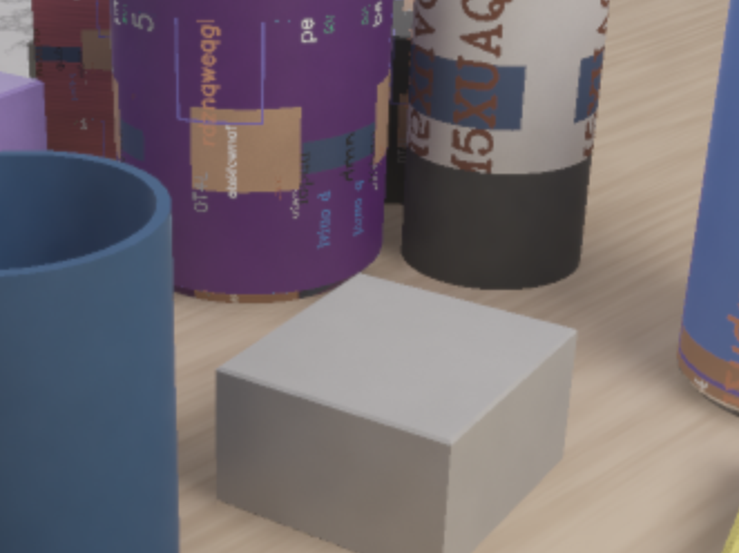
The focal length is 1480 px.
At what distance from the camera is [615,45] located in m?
0.760

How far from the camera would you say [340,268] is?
47.8 cm

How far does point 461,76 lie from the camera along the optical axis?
1.531ft

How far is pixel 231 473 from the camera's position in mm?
363

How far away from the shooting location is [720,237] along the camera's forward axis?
16.04 inches

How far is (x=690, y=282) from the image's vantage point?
427 millimetres

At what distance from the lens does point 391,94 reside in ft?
1.774

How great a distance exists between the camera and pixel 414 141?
1.609 feet
